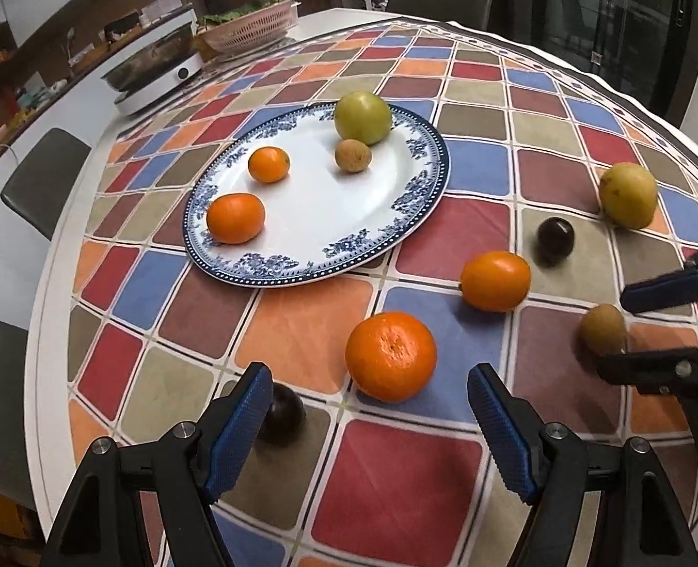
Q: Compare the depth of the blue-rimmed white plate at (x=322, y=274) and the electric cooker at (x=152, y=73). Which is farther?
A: electric cooker
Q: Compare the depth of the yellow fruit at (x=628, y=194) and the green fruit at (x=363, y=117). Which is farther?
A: green fruit
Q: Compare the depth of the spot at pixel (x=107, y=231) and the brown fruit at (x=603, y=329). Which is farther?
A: spot at pixel (x=107, y=231)
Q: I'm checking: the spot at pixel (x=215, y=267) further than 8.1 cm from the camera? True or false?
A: true
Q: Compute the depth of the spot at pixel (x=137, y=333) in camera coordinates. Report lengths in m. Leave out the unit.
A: 0.200
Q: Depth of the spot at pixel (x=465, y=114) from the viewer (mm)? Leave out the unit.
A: 264
